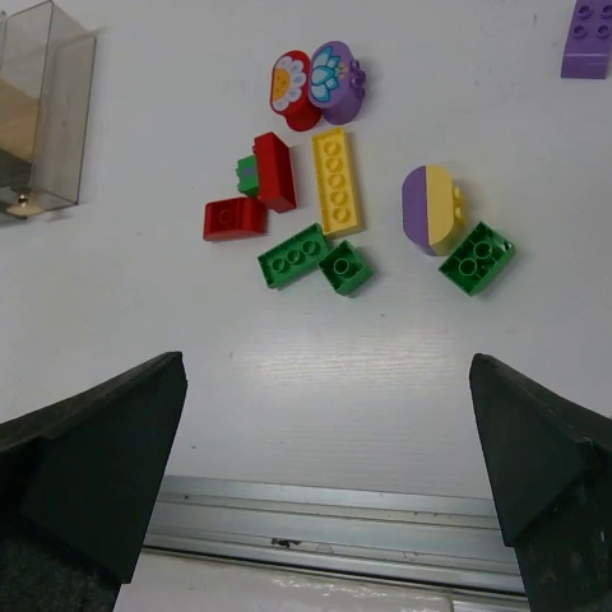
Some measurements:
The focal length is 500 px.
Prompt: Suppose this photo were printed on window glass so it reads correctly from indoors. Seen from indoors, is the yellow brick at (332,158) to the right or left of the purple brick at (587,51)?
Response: left

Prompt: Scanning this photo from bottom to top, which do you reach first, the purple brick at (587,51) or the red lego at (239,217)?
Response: the red lego

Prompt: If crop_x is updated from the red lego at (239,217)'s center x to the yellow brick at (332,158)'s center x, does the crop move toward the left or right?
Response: right

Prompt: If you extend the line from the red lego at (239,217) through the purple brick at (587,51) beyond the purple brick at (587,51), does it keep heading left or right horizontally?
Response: right

